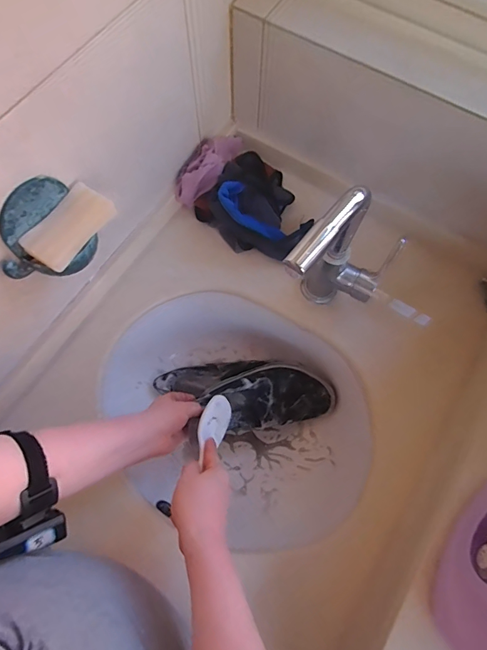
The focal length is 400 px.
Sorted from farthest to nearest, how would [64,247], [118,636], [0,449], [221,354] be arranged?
[221,354] > [64,247] > [0,449] > [118,636]

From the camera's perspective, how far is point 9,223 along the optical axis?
1.347ft

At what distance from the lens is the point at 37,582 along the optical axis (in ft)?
1.202

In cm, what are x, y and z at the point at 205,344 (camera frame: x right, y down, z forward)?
(-7.2, 3.6, 75.1)

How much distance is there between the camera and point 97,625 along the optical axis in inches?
13.35

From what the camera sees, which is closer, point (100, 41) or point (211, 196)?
point (100, 41)

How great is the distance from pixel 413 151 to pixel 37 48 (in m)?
0.467

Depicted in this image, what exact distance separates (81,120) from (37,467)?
366 mm

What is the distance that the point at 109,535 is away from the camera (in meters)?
0.539

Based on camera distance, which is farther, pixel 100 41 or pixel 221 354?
pixel 221 354

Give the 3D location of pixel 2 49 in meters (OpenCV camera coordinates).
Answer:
(-0.193, -0.221, 0.319)

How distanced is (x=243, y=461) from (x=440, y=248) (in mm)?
481

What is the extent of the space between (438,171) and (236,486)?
1.894 ft

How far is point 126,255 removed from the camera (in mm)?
629

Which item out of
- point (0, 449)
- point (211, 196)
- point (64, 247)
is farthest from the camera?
point (211, 196)

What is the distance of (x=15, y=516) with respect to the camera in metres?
0.390

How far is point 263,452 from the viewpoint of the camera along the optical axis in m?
0.709

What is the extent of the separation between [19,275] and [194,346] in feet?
1.158

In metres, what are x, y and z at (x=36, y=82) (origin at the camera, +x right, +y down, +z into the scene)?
(-0.188, -0.221, 0.361)

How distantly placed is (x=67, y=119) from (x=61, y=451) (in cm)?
34.6

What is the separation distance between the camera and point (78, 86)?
401mm

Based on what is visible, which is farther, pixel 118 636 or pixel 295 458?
pixel 295 458

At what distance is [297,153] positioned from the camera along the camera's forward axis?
0.678 metres
